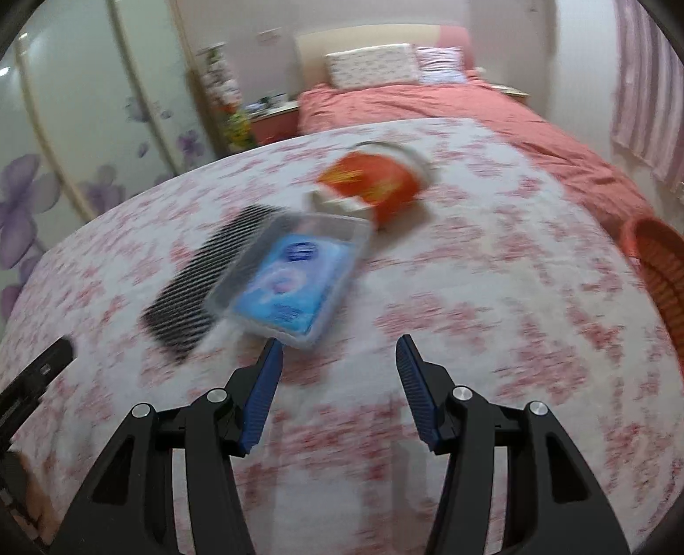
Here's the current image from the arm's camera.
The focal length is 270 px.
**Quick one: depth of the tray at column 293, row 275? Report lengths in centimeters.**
About 14.7 cm.

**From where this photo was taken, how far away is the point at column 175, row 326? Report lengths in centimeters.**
About 17.3 cm.

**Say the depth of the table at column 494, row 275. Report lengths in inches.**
About 6.3 in.

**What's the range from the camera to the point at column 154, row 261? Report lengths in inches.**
About 9.2 in.

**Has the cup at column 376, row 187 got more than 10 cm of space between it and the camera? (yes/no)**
Yes.

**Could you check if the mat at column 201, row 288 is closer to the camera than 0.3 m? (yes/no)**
Yes.

